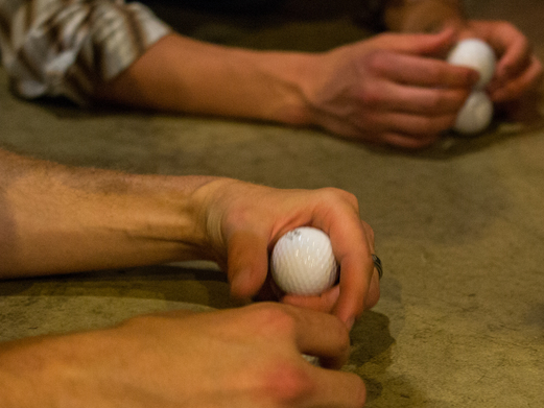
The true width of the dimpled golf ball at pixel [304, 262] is 4.3 centimeters.
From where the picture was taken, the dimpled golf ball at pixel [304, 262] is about 58.6 centimeters away.
